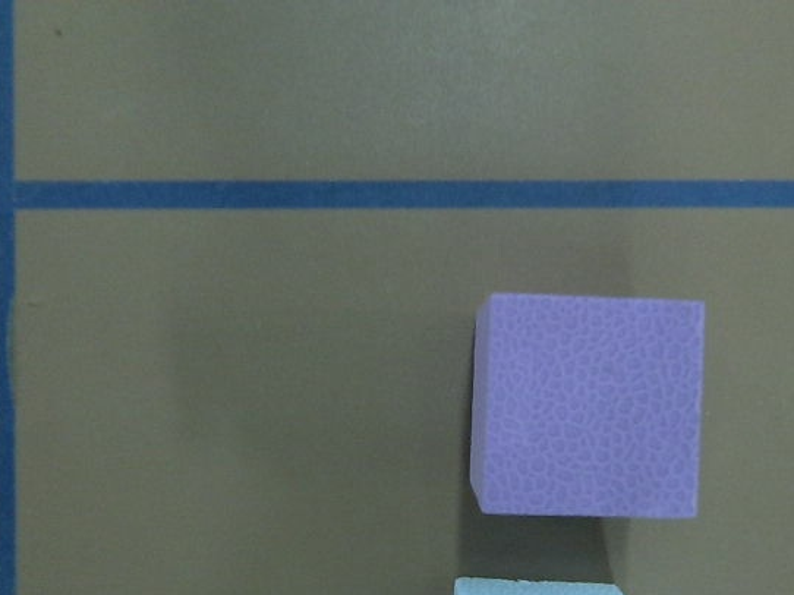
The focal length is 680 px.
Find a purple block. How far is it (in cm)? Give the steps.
Position in the image: (588, 381)
Endpoints: (583, 515), (591, 298)
Span in the image = sqrt((591 - 583)**2 + (515 - 298)**2) = 217 px
Real span ~ 6.0 cm
Depth = focal length * real span / span in the image = 680 * 6.0 / 217 = 18.8 cm
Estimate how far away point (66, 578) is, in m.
0.242
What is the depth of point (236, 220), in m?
0.245
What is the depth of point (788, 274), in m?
0.252
